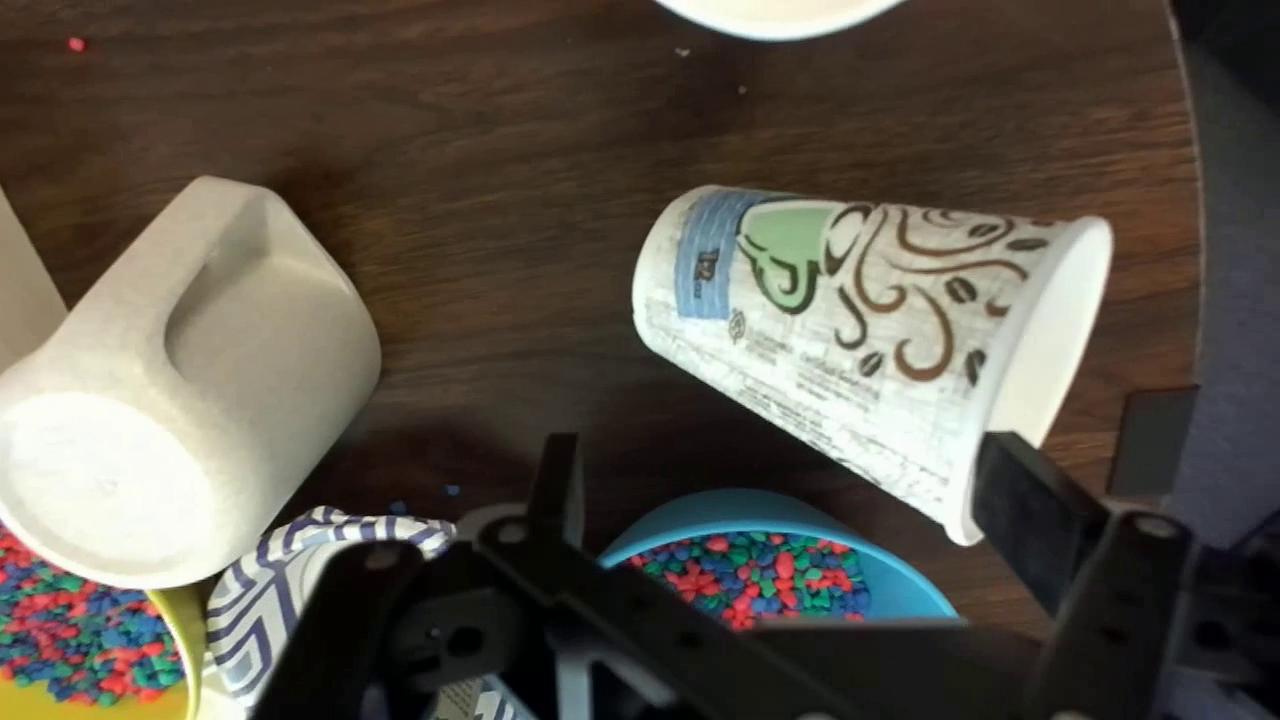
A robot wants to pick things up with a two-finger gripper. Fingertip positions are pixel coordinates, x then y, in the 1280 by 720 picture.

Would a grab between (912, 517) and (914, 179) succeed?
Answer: Yes

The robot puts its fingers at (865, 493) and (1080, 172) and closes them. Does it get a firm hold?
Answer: Yes

